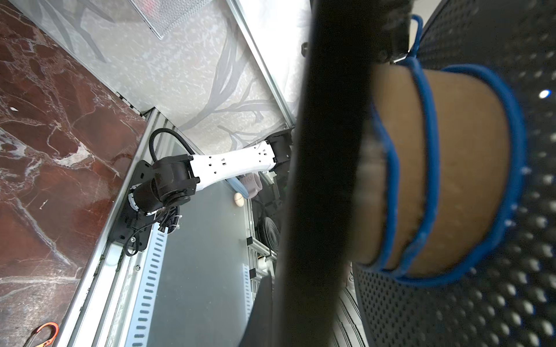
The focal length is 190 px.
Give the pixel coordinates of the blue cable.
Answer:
[433, 150]

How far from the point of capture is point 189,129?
0.698 metres

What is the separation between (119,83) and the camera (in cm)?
55.2

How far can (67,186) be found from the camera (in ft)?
1.075

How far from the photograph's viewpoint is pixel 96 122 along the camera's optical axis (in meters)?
0.421

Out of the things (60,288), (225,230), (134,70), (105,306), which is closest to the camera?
(60,288)

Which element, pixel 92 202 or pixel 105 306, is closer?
pixel 105 306

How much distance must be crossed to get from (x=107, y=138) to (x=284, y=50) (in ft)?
1.650

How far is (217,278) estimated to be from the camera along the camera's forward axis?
1.838 feet

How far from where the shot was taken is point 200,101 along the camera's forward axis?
0.638 metres

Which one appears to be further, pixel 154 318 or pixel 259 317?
pixel 154 318

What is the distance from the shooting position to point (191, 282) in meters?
0.471

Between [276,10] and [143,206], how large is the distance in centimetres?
55.2

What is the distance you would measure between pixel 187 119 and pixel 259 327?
0.713 meters

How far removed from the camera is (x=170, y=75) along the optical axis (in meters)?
0.567

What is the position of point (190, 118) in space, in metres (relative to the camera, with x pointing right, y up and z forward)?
(-0.297, 0.176, 0.669)

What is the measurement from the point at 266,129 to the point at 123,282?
588 mm

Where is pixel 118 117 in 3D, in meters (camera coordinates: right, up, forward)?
(-0.390, 0.127, 0.477)
